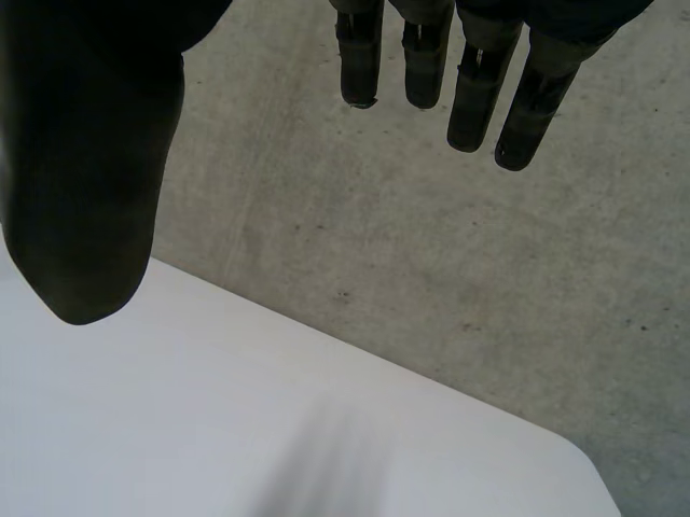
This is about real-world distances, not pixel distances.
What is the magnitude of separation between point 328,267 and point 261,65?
337mm

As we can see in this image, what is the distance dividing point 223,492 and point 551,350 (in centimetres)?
51.3

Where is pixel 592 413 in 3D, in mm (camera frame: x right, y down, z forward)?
(391, 246, 654)

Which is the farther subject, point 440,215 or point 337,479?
point 440,215

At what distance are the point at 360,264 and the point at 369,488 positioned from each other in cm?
34.1

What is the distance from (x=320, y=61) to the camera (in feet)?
2.110

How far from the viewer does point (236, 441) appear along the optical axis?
0.436 m

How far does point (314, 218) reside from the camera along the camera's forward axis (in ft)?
2.266

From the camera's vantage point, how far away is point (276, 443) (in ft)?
1.485

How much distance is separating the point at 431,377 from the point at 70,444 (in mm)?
509

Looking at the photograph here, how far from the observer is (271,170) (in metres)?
0.691

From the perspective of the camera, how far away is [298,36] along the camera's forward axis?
643mm

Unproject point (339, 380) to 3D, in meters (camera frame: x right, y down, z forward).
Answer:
(-0.003, 0.180, 0.608)

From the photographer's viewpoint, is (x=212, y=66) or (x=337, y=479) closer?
(x=337, y=479)

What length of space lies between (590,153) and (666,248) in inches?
6.75

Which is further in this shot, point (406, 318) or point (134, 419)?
point (406, 318)

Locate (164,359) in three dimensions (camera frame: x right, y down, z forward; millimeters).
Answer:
(-218, 129, 522)

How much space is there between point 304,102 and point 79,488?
55.5 cm

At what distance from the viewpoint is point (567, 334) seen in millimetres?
640

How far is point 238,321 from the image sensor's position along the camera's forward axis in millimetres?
664

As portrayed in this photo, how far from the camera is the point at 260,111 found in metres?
0.677
